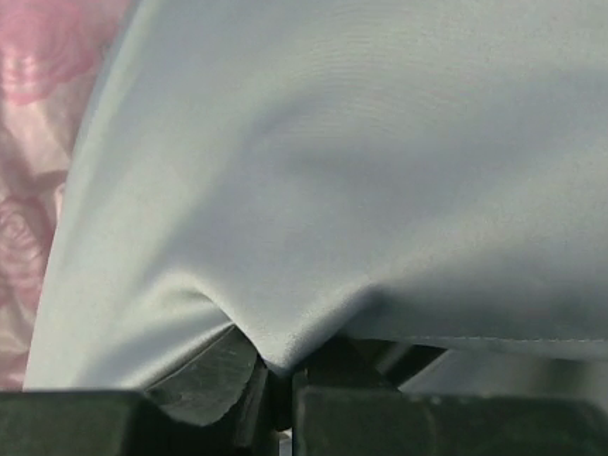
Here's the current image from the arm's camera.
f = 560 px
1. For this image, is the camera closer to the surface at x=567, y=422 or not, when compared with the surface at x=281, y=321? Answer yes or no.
Yes
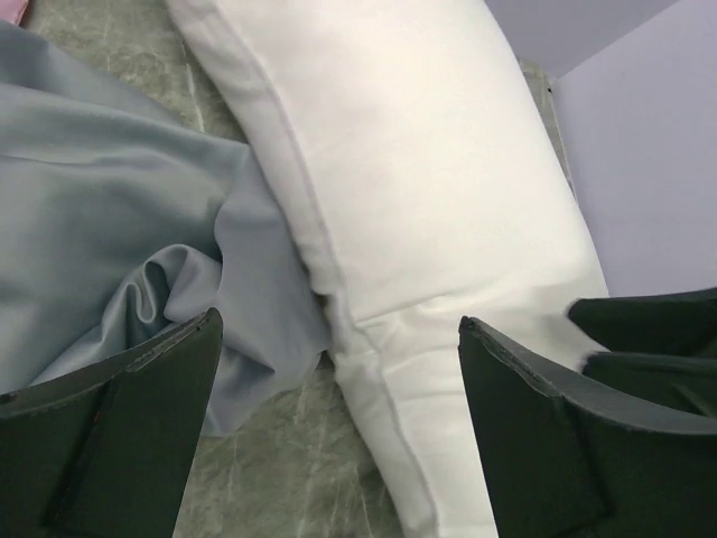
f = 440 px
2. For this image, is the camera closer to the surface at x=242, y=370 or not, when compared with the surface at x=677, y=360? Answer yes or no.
No
